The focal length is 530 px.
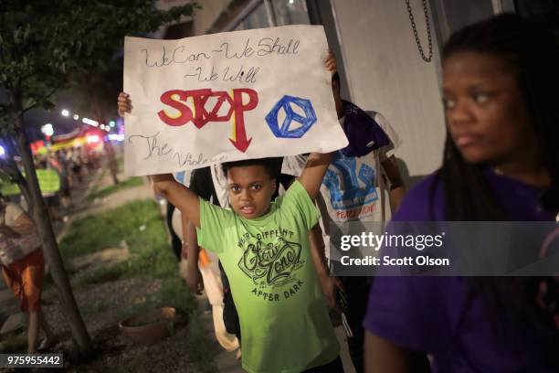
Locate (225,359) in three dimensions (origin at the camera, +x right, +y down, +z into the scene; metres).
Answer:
(-0.44, 1.39, 4.22)

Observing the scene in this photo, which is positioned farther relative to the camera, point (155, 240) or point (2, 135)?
point (155, 240)

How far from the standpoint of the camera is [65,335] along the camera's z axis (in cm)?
602

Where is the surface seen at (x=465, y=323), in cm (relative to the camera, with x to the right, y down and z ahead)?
(38, 28, 108)

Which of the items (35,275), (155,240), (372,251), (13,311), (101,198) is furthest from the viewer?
(101,198)

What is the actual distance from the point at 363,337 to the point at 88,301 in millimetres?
5525

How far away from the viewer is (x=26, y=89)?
4.96m

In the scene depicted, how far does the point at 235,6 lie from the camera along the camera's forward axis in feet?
26.2

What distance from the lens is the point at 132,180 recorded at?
2495cm

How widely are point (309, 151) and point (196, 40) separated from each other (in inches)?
28.3

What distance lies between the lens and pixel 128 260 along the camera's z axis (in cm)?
889

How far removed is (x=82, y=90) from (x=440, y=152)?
28.8 metres

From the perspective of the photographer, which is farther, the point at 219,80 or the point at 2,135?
the point at 2,135

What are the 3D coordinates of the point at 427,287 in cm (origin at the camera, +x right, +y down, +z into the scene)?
(31, 21, 109)

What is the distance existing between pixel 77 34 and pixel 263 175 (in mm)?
3117

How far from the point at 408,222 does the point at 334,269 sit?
1700 mm

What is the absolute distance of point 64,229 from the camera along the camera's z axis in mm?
14688

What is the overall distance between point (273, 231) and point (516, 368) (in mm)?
1326

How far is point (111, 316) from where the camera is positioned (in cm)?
629

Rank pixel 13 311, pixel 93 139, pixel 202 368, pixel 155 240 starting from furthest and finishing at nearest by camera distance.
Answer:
pixel 93 139
pixel 155 240
pixel 13 311
pixel 202 368

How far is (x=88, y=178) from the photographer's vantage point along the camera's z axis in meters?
34.0

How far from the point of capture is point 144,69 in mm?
2357

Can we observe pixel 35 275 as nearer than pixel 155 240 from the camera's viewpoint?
Yes
